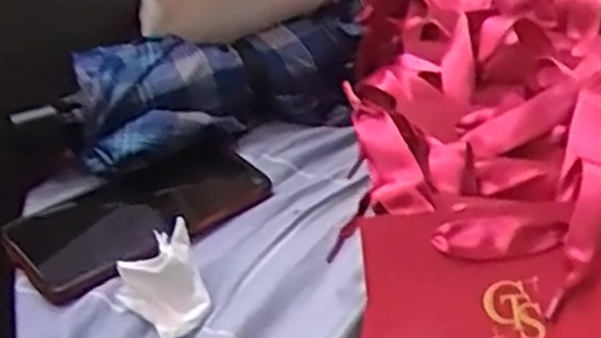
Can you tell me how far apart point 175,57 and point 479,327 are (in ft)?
0.98

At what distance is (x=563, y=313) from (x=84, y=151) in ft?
1.07

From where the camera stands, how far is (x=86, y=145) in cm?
55.6

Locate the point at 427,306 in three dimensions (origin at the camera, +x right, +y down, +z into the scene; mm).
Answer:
(64, 69, 417)

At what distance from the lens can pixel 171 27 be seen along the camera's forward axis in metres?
0.60

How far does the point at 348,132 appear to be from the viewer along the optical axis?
61.4cm

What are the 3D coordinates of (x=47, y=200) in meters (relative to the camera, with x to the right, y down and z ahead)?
(-0.167, 0.021, 0.543)

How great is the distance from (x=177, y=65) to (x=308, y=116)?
10.9cm

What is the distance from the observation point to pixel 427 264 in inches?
16.48

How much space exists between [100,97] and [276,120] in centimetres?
13.0

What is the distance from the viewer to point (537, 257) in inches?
16.22

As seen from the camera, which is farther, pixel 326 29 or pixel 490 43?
pixel 326 29

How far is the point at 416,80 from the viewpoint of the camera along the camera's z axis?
508 millimetres

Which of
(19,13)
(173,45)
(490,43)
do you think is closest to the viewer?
(490,43)

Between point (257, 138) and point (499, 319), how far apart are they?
0.830ft

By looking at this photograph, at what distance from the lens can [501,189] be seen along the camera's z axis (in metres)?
0.46

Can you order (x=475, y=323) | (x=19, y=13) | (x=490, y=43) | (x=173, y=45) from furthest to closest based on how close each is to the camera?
1. (x=19, y=13)
2. (x=173, y=45)
3. (x=490, y=43)
4. (x=475, y=323)

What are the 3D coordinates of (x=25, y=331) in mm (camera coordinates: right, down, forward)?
(-154, 91, 459)

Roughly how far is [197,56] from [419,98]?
169 mm

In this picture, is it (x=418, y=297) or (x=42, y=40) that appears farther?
(x=42, y=40)

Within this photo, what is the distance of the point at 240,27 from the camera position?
66.3cm

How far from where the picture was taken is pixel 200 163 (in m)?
0.59

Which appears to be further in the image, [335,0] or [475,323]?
[335,0]
